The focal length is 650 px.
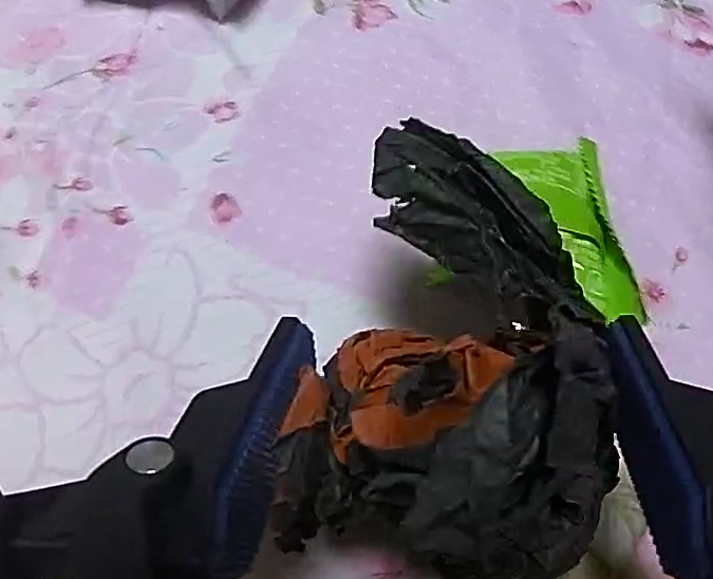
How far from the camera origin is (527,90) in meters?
0.201

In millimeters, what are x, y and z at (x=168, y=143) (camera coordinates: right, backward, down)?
(-55, -181, -40)

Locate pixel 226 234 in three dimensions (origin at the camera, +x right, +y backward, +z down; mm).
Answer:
(-34, -170, -14)

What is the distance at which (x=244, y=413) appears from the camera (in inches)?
3.72

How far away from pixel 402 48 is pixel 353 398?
0.133m

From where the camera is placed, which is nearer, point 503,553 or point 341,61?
point 503,553

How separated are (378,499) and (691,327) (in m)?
0.106

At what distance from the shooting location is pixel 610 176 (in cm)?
18.8

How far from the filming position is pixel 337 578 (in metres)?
0.132

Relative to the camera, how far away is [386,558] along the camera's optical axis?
13.5cm

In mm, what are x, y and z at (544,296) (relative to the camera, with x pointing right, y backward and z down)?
(36, -121, 2)

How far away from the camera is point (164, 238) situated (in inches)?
6.58

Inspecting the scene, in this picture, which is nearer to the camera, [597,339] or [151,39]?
[597,339]

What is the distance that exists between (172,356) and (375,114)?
3.69 inches

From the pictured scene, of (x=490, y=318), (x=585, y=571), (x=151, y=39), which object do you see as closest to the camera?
(x=585, y=571)

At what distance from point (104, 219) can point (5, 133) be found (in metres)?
0.050

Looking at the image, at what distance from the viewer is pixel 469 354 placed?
4.41 inches

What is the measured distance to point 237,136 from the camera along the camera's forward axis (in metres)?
0.183

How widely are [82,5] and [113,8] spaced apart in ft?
0.041

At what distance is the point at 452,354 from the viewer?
11.3 centimetres

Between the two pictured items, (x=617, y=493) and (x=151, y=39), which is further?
(x=151, y=39)

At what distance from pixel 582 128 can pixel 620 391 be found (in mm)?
119

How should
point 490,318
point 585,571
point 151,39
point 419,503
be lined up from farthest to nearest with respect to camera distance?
point 151,39, point 490,318, point 585,571, point 419,503
